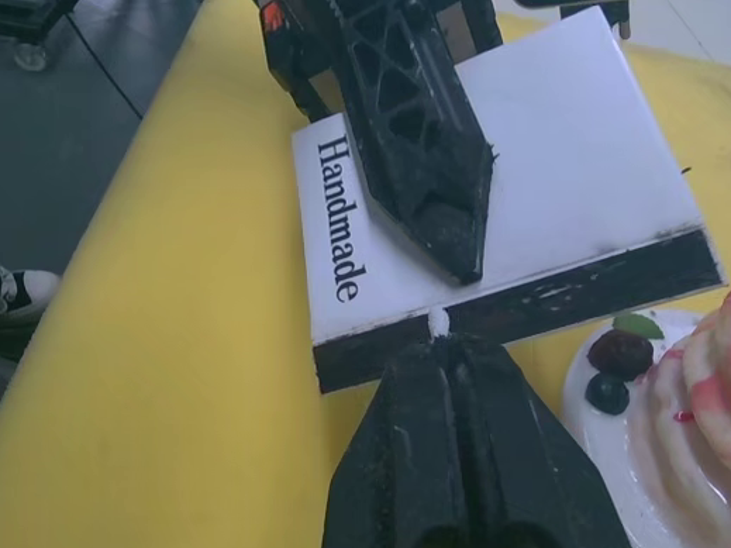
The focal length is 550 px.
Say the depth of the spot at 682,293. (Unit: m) 0.121 meters.
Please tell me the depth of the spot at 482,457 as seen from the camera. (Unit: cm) 6.5 centimeters.
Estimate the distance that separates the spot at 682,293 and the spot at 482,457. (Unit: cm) 8.3 centimeters.
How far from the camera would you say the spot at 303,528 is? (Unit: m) 0.148 meters.
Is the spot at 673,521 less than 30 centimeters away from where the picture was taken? Yep.
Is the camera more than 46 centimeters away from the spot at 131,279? Nope.
